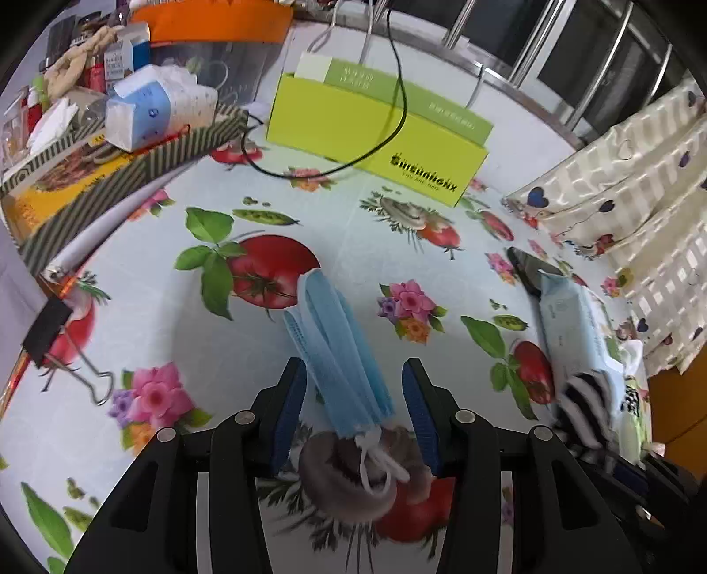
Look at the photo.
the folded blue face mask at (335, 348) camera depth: 12 cm
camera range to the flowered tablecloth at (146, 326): 13 cm
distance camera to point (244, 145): 26 cm
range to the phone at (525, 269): 29 cm
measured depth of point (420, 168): 31 cm
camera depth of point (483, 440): 6 cm
